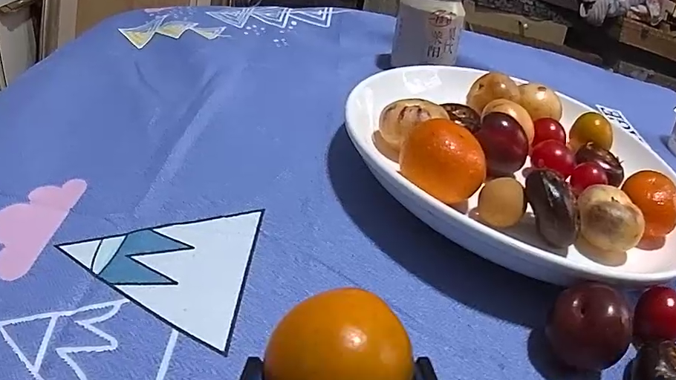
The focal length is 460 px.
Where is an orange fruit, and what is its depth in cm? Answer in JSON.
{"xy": [336, 354], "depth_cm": 10.1}
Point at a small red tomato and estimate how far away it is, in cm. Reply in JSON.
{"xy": [551, 153], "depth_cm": 27.1}
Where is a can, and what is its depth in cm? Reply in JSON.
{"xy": [431, 15], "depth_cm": 37.0}
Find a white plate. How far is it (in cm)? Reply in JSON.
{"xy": [514, 247], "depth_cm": 18.3}
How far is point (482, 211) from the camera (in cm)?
23.4
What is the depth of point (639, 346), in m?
0.192
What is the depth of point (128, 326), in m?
0.180
